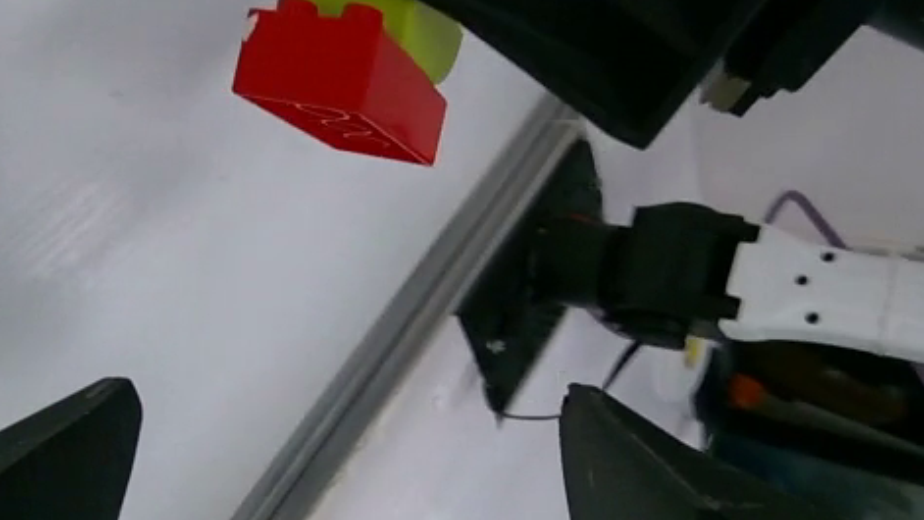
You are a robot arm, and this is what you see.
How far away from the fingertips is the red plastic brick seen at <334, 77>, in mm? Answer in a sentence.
The distance from the fingertips to the red plastic brick seen at <334, 77> is 68 mm.
